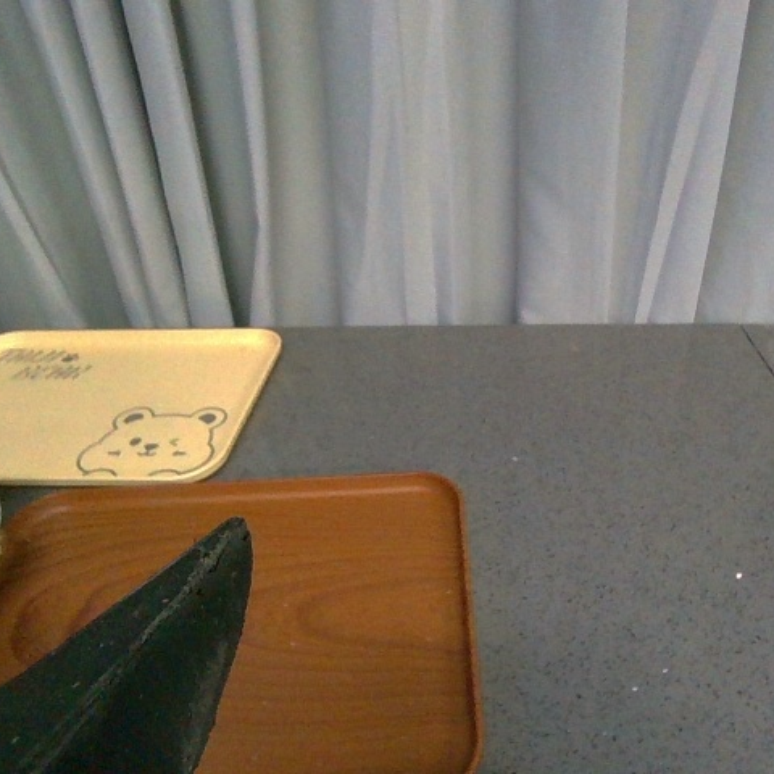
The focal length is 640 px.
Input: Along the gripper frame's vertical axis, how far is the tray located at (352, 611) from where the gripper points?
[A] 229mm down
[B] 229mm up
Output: [A] 229mm down
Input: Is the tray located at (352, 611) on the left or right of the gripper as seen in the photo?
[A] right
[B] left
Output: [B] left
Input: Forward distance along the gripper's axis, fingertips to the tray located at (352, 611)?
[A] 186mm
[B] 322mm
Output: [A] 186mm
